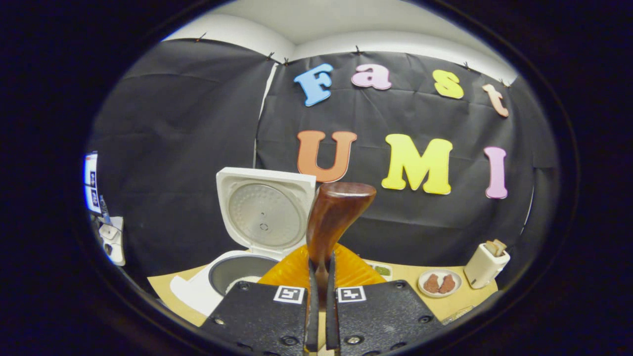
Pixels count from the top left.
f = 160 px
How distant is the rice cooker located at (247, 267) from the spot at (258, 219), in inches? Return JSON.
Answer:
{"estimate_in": 6.7}
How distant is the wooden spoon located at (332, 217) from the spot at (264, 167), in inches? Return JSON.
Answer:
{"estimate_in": 37.2}
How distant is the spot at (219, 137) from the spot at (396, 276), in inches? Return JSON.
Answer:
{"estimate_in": 45.8}
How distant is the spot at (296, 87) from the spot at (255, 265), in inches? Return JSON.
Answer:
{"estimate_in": 44.7}
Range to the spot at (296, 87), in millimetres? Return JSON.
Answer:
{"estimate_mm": 905}
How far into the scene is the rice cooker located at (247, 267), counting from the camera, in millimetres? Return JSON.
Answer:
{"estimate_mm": 340}
